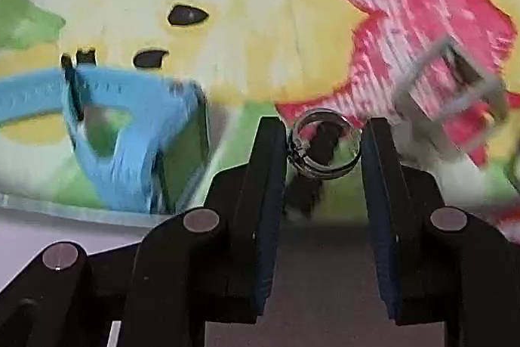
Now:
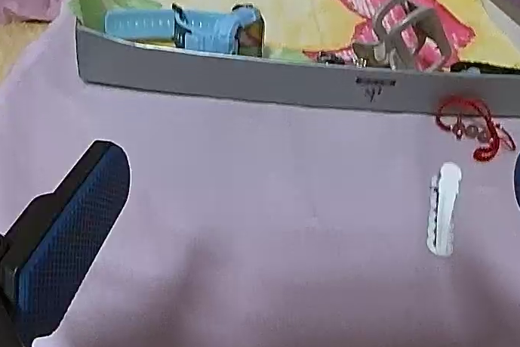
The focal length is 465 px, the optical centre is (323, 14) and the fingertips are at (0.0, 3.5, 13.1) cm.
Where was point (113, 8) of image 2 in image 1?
out of view
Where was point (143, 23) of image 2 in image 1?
[22, 95]
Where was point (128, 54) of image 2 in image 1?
out of view
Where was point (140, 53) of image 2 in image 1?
out of view
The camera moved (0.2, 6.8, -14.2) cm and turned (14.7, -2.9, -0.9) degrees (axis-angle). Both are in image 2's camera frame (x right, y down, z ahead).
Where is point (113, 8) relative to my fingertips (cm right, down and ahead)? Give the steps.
Match in image 1: out of view, so can't triangulate
Depth ≈ 31.5 cm
Right of the camera ≈ -15.3 cm
Down from the camera ≈ -0.4 cm
From the fingertips = (right, down, depth) - fingertips = (-15.3, -0.4, 31.5) - (0.0, 3.5, 13.1) = (-15.3, -3.9, 18.4) cm
Would the fingertips close on that exact spot? no
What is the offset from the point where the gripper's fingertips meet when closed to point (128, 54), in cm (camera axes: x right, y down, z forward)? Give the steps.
Match in image 1: out of view, so can't triangulate
Depth ≈ 25.0 cm
Right of the camera ≈ -11.2 cm
Down from the camera ≈ 2.3 cm
From the fingertips = (right, down, depth) - fingertips = (-11.2, 2.3, 25.0) - (0.0, 3.5, 13.1) = (-11.2, -1.2, 11.9) cm
Would the fingertips close on that exact spot? no
